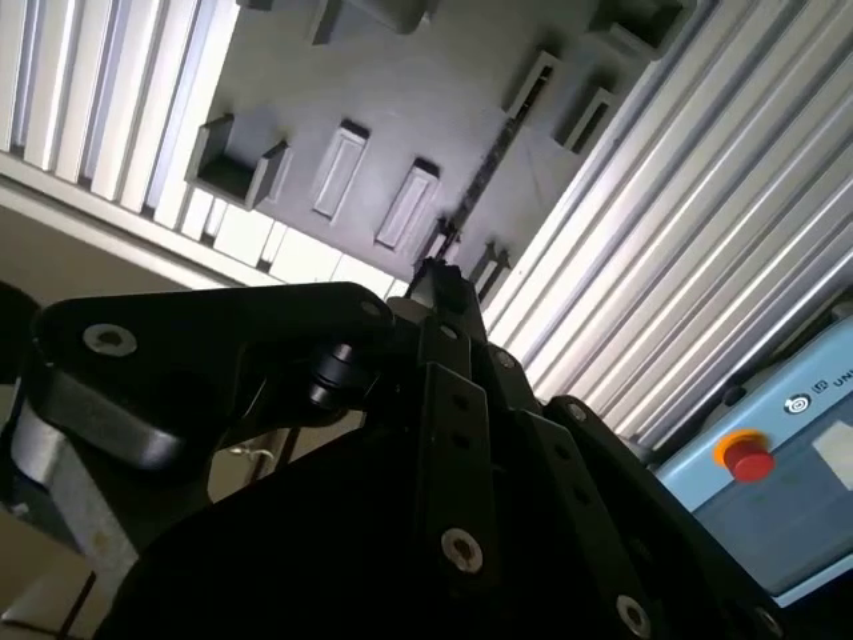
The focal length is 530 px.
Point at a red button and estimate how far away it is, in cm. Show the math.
Location: (748, 459)
Endpoints: (737, 443), (761, 479)
Apparent size = sqrt((761 - 737)^2 + (479 - 443)^2) = 43 px
True size ≈ 3.0 cm
Distance = focal length * true size / apparent size = 530 * 3.0 / 43 = 37.0 cm
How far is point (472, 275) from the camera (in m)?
0.340
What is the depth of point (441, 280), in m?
0.153
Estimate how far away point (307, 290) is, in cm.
10.5
